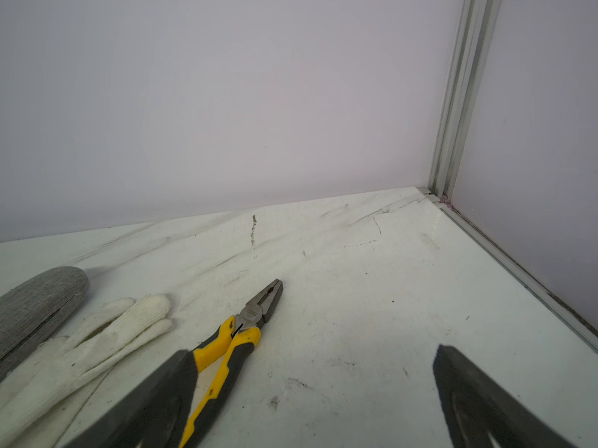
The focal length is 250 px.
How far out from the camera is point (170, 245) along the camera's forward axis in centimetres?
34.7

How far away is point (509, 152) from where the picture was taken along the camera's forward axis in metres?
0.310

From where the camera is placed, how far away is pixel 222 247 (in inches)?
13.21

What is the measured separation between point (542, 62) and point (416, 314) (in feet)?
0.957

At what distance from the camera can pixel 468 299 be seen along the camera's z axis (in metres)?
0.240

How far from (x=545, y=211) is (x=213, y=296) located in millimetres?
382

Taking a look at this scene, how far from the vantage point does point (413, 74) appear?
35.7cm

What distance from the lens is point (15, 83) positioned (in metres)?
0.318

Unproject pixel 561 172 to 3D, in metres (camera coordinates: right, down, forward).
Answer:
(0.281, -0.052, 0.253)

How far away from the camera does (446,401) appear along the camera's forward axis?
0.086m

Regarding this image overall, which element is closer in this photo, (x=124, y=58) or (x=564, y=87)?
(x=564, y=87)

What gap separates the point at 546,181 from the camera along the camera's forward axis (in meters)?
0.268

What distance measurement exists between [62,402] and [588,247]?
468 millimetres

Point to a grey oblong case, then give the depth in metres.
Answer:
(16, 310), 0.227 metres

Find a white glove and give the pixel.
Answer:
[74, 357]

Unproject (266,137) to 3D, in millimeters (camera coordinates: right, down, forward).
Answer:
(-49, -122, 381)

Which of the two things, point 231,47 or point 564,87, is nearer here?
point 564,87

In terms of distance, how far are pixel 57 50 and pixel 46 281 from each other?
0.250 metres
